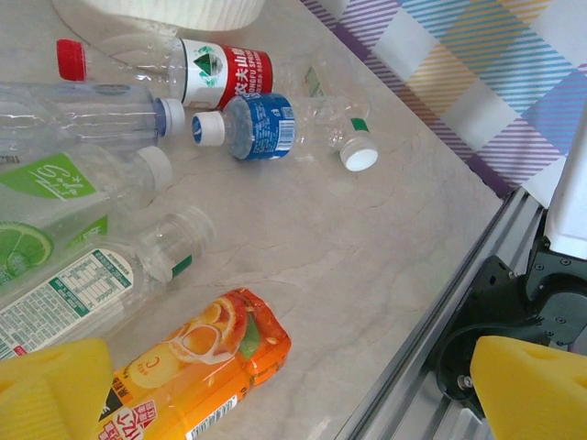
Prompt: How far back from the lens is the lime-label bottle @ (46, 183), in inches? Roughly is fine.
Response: Around 9 in.

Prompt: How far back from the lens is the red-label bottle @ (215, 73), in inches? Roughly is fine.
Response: Around 13 in.

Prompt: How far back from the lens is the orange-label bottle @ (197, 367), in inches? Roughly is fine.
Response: Around 8 in.

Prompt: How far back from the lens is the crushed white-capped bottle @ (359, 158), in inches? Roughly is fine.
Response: Around 16 in.

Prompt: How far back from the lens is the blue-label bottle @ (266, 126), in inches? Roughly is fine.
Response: Around 13 in.

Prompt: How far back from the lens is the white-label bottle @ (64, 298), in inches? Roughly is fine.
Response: Around 7 in.

